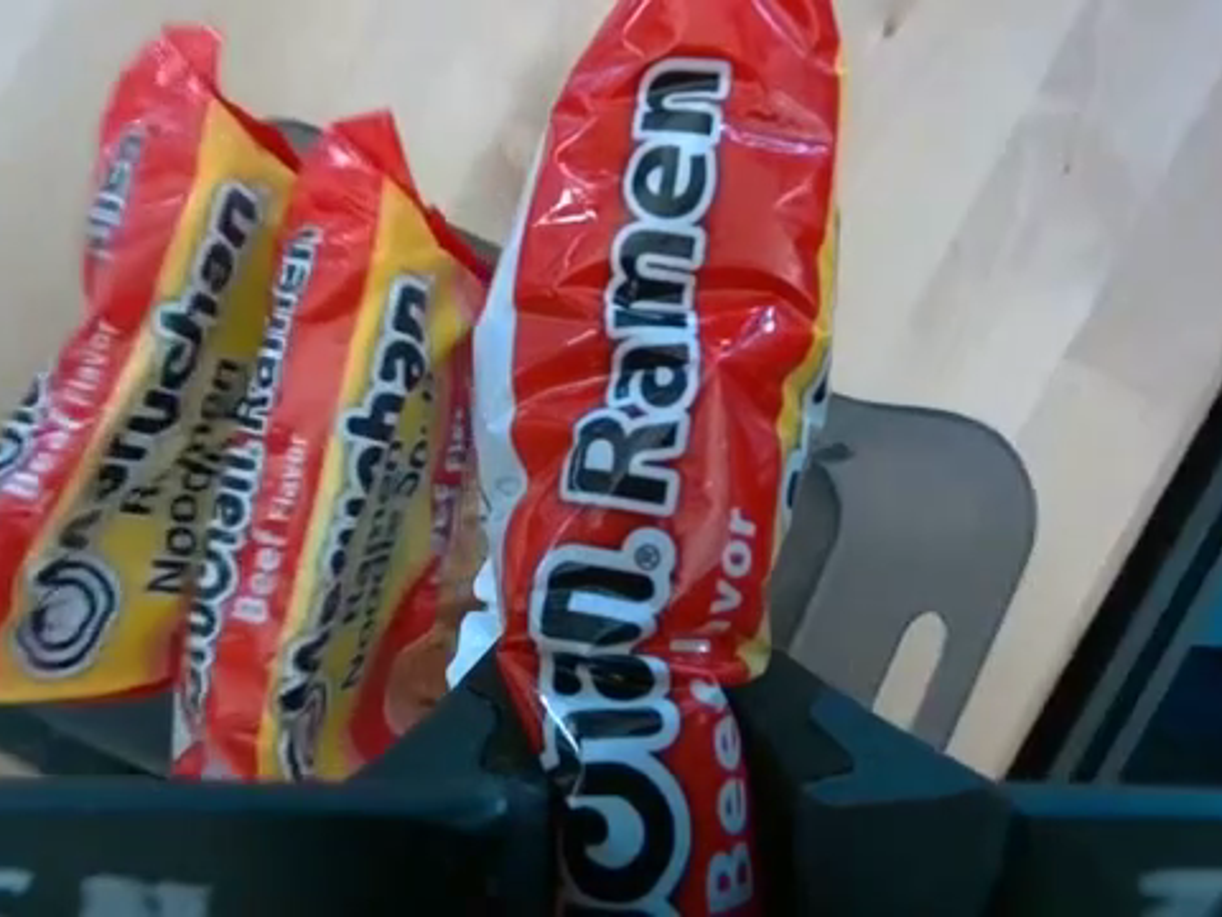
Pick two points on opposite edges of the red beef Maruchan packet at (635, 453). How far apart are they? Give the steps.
Physical span: about 3.2 cm
Opposite edges: (476, 441), (803, 466)
Span in pixels = sqrt((803 - 476)^2 + (466 - 441)^2) = 328 px
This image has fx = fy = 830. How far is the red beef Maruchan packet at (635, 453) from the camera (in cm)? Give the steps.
Distance from the camera = focal length * physical span / span in pixels = 830 * 3.2 / 328 = 8.1 cm
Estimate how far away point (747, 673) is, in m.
0.08
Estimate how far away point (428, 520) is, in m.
0.16
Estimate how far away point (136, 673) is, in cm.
15.5
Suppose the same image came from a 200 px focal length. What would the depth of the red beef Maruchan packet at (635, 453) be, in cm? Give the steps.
Distance from the camera = focal length * physical span / span in pixels = 200 * 3.2 / 328 = 2.0 cm
